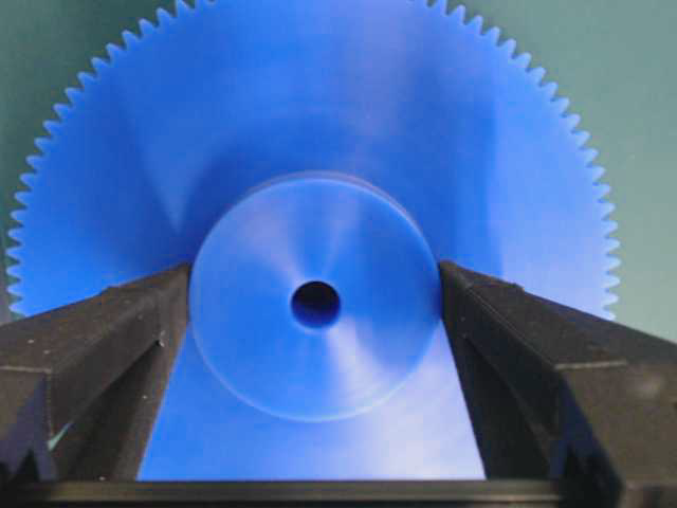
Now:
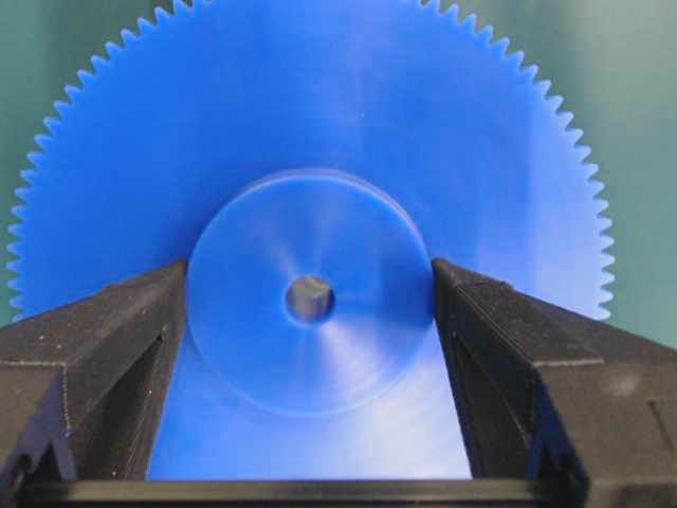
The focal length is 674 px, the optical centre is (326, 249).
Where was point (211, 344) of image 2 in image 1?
moved
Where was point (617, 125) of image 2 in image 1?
out of view
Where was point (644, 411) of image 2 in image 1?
on the gripper
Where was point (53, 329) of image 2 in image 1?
on the gripper
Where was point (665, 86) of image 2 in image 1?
out of view
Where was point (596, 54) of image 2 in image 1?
out of view
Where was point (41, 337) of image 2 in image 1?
on the gripper
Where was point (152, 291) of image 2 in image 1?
moved
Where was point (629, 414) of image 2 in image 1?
on the gripper
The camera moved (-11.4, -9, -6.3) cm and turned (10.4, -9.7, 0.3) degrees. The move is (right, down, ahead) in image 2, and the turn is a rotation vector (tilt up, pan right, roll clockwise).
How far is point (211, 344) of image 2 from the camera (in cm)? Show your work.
Same point in image 1: it moved, so can't triangulate
Depth ≈ 16.3 cm
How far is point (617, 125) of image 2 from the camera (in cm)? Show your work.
Same point in image 1: out of view, so can't triangulate
Depth ≈ 22.7 cm
